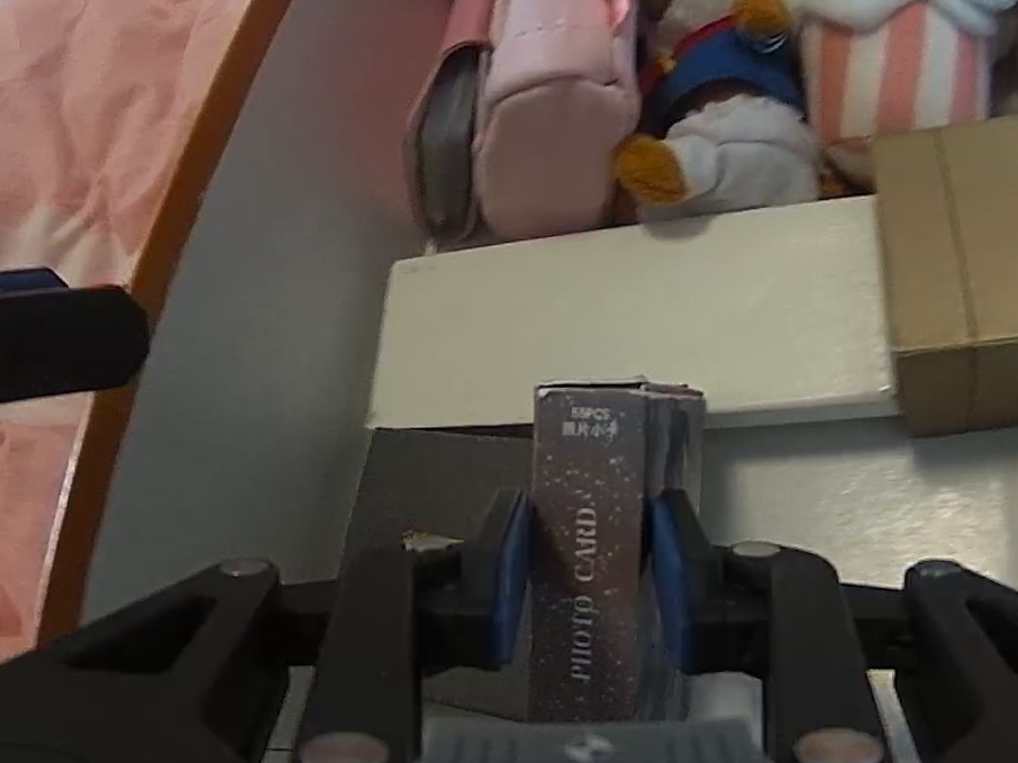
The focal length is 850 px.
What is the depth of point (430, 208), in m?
0.285
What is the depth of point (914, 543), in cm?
20.3
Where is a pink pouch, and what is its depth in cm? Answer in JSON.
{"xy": [561, 89], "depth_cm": 20.9}
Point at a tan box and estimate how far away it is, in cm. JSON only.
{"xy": [985, 307], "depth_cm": 16.6}
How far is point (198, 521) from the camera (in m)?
0.196
